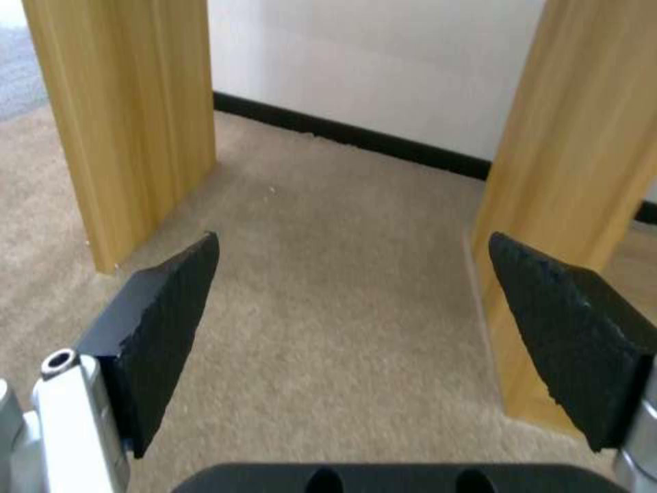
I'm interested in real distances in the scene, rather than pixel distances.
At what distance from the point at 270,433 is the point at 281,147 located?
705 mm

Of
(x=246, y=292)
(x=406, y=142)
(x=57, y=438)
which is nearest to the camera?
(x=57, y=438)

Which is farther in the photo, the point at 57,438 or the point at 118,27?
the point at 118,27

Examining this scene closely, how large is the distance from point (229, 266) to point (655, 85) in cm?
64.2

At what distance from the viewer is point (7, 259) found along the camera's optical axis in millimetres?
599

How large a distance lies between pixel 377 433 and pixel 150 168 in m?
0.57

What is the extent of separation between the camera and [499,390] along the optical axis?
0.55m

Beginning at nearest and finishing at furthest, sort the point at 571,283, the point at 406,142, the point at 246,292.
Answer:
1. the point at 571,283
2. the point at 246,292
3. the point at 406,142

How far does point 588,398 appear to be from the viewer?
0.08 m

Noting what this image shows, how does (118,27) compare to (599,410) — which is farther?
(118,27)

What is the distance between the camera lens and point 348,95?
1.02 meters

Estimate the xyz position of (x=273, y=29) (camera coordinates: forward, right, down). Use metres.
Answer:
(0.990, -0.166, -0.491)

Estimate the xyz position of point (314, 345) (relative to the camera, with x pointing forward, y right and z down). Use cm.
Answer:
(57.0, -2.5, 12.7)

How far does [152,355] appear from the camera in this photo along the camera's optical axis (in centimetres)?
8.4

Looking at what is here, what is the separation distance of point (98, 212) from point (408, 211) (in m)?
0.68

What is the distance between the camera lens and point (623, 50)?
0.38 meters

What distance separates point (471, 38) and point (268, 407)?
0.86m

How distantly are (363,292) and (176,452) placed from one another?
15.07 inches

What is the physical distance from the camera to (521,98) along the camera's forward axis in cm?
63.2

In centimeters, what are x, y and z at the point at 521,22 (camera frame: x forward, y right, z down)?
(84.6, 49.8, -43.6)

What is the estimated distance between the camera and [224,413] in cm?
47.3

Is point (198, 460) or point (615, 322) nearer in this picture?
point (615, 322)

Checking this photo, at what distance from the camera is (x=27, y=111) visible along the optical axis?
3.167 feet
